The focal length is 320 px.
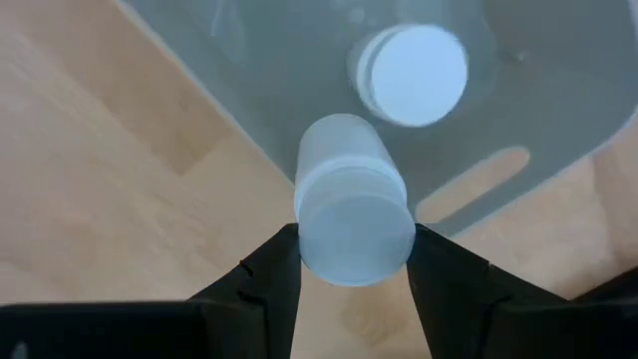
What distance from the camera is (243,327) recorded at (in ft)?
0.161

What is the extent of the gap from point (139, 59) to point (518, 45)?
8.73 inches

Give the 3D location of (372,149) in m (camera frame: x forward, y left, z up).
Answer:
(0.124, -0.020, 0.012)

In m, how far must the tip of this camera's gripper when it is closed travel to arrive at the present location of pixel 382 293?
0.182

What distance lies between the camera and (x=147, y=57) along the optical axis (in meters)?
0.180

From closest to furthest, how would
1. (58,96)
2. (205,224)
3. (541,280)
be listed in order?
1. (58,96)
2. (205,224)
3. (541,280)

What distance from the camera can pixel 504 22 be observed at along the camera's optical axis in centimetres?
18.7

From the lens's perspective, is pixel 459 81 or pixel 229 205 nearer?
pixel 459 81

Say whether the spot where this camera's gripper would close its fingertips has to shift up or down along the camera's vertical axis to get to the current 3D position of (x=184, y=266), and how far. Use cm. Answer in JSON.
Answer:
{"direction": "down", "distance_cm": 4.7}

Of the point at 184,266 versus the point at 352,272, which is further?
the point at 184,266

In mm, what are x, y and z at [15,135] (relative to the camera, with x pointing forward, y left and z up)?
(192, 185, 27)

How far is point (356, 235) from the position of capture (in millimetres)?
101

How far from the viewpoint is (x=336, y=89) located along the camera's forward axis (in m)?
0.196

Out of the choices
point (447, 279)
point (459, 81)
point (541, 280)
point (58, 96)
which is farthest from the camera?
point (541, 280)

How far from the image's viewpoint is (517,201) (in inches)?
9.50

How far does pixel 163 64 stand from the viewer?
0.599ft

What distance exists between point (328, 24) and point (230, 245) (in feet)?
0.538

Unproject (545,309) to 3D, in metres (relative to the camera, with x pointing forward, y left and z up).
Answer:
(0.048, -0.034, -0.020)

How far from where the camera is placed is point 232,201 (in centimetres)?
22.3

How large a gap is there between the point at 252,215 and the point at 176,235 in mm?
57

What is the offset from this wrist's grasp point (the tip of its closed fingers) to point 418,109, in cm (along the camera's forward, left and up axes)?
(2.6, -3.1, 4.8)

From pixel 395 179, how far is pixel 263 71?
115mm

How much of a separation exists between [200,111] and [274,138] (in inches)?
1.87

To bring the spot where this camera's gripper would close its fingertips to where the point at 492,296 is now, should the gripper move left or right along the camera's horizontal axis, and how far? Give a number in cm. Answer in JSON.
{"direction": "right", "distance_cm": 2.2}

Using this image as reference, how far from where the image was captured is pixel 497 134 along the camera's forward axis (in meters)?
0.215
